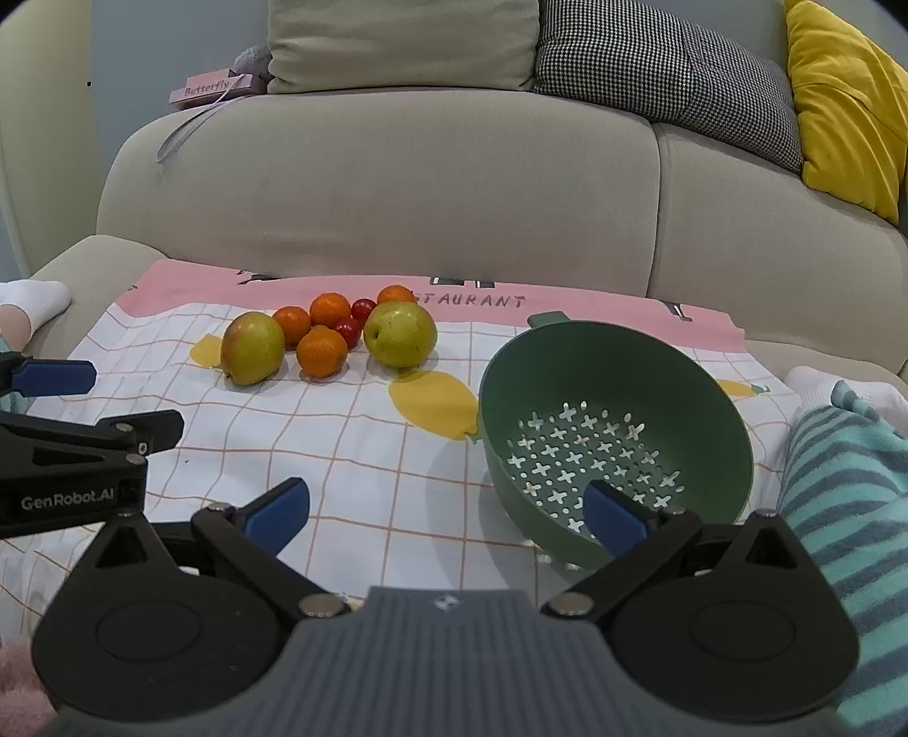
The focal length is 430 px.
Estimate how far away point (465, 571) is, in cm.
25.0
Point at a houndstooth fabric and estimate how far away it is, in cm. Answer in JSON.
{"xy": [625, 55], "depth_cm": 43.8}
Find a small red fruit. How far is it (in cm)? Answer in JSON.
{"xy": [348, 329], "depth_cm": 40.6}
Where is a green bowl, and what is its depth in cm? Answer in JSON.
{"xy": [578, 402], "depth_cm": 35.3}
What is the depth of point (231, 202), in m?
0.534
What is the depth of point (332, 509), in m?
0.264
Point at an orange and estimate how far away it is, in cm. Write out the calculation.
Location: (319, 351)
Opposite edges: (299, 363), (345, 340)
Span in the image = √((345 - 299)² + (363 - 340)²) = 51 px
Physical span ≈ 4.7 cm
Depth = focal length × physical span / span in the image = 430 × 4.7 / 51 = 39.6 cm
